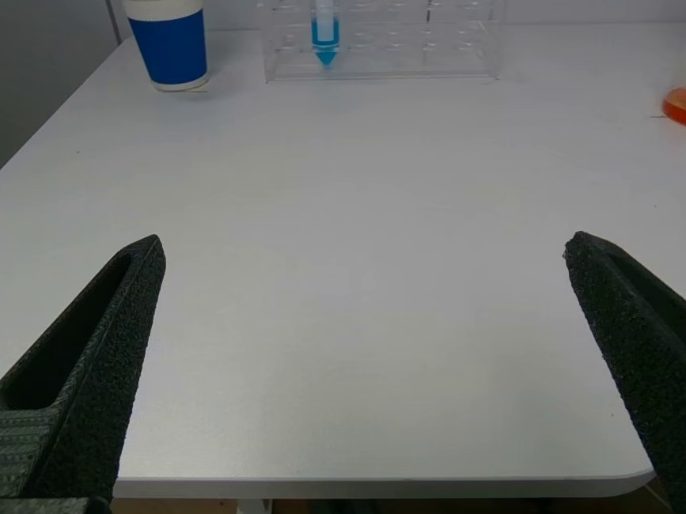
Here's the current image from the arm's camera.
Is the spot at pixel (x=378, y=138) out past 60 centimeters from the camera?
no
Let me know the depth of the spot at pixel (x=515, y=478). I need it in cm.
around 20.8 centimeters
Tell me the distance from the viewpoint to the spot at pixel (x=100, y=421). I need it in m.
around 0.083 meters
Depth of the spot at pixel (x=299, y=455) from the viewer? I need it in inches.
around 8.6 inches
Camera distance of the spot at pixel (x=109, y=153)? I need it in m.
around 0.423 meters
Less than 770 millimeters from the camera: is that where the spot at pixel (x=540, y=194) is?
yes
